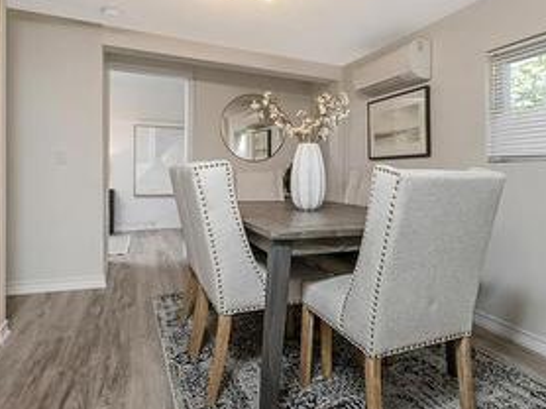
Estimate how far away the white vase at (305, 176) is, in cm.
218.6
